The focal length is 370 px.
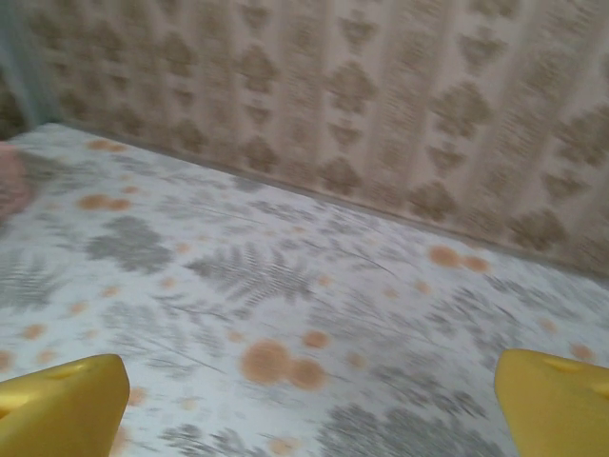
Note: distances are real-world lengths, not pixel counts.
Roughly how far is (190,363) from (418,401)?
0.215 meters

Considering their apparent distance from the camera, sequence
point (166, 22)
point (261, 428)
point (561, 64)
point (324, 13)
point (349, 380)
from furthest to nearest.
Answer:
point (166, 22) > point (324, 13) > point (561, 64) > point (349, 380) > point (261, 428)

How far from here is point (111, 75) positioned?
64.9 centimetres

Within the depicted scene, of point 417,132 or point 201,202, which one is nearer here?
point 417,132

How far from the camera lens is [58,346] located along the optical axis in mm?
362

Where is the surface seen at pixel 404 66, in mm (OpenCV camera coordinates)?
(117, -194, 444)

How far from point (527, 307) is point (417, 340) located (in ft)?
0.479

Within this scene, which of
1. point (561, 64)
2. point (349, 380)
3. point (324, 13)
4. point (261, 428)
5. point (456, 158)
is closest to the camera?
point (261, 428)

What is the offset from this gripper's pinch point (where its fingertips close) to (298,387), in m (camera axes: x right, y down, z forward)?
(-0.009, 0.111, 0.248)

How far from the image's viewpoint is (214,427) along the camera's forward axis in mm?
311

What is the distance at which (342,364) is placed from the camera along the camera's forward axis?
361mm

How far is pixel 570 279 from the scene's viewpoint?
1.506ft

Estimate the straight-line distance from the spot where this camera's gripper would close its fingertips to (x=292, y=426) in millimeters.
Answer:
259

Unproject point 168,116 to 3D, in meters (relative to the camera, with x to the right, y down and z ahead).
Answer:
(-0.243, -0.195, 0.648)

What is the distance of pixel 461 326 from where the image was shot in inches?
15.76

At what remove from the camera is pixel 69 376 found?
0.255ft

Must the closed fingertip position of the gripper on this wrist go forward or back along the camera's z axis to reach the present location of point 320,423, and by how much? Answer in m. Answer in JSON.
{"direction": "forward", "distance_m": 0.225}

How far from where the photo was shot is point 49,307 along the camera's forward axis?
0.395 m

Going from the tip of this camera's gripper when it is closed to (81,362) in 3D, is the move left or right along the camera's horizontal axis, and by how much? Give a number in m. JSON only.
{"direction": "left", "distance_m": 0.053}

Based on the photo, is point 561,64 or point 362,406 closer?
point 362,406

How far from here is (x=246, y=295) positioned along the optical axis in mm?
420

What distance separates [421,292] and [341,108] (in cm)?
26.5

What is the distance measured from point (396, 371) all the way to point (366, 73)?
1.153ft

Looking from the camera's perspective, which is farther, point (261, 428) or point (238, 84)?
point (238, 84)

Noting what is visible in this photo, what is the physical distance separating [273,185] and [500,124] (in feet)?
1.078

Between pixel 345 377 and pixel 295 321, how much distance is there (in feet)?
0.261

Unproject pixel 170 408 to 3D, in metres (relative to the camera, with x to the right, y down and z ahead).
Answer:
(-0.119, 0.157, 0.321)
